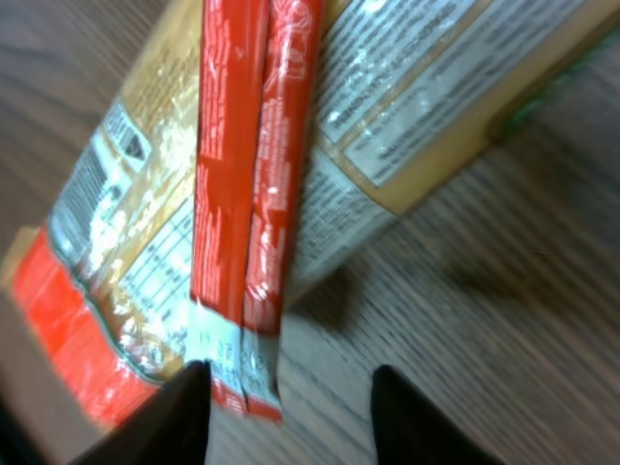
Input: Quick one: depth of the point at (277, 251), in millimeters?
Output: approximately 99 millimeters
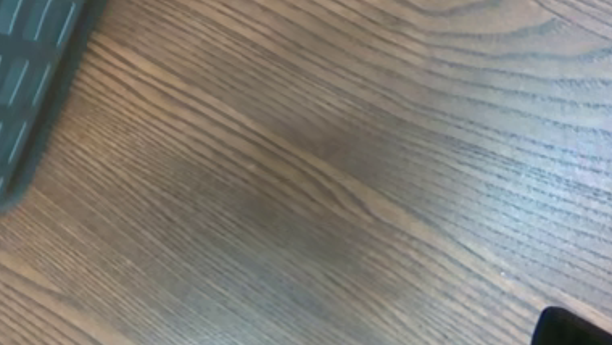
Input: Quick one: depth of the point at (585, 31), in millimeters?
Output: approximately 279 millimeters
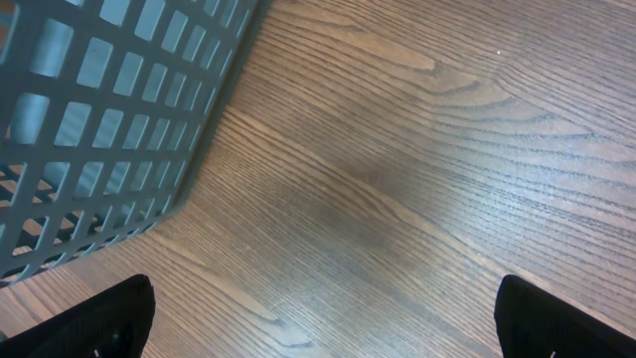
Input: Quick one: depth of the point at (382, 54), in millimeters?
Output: approximately 293 millimeters
